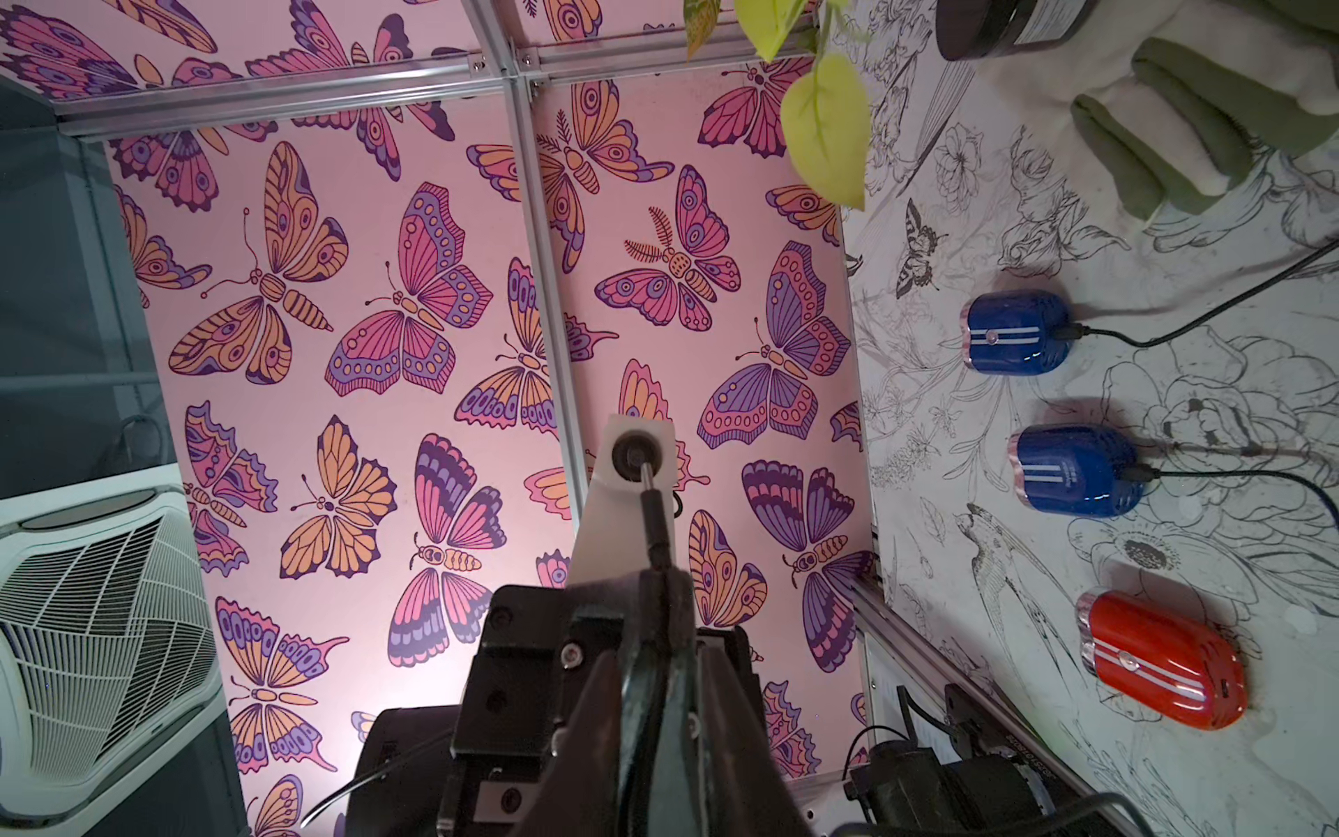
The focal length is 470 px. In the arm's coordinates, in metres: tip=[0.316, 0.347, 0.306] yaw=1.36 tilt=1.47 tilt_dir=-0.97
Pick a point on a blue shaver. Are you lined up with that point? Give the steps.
Blue shaver: at (1015, 334)
Where the gripper would land if it went straight down: (660, 678)
Gap right in the image ≈ -0.124 m, ignoring height (the point only appears right of the landing spot because of the viewpoint)
Gap up in the image ≈ -0.185 m, ignoring height (the point only appears above the landing spot because of the viewpoint)
Image right, in the arm's axes = (cos(yaw), sin(yaw)) = (cos(1.36), sin(1.36)) = (0.209, 0.978)
Image up, in the arm's axes = (-sin(yaw), cos(yaw)) = (-0.978, 0.209)
Move = gap right × image right + gap up × image up = -0.124 × (0.209, 0.978) + (-0.185) × (-0.978, 0.209) = (0.155, -0.160) m
Target = tip + move = (0.316, 0.347) + (0.155, -0.160) = (0.471, 0.187) m
Distance to move = √(0.155² + (-0.160)²) = 0.223 m
Lined up (within 0.02 m)? 0.223 ≥ 0.02, so no
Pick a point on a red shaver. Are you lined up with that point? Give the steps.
Red shaver: at (1164, 662)
Where the gripper would land if it went straight down: (660, 678)
Gap right in the image ≈ 0.065 m
Gap up in the image ≈ -0.176 m, ignoring height (the point only appears above the landing spot because of the viewpoint)
Image right, in the arm's axes = (cos(yaw), sin(yaw)) = (cos(1.36), sin(1.36)) = (0.209, 0.978)
Image up, in the arm's axes = (-sin(yaw), cos(yaw)) = (-0.978, 0.209)
Move = gap right × image right + gap up × image up = 0.065 × (0.209, 0.978) + (-0.176) × (-0.978, 0.209) = (0.186, 0.027) m
Target = tip + move = (0.316, 0.347) + (0.186, 0.027) = (0.502, 0.374) m
Distance to move = √(0.186² + 0.027²) = 0.188 m
Lined up (within 0.02 m)? 0.188 ≥ 0.02, so no
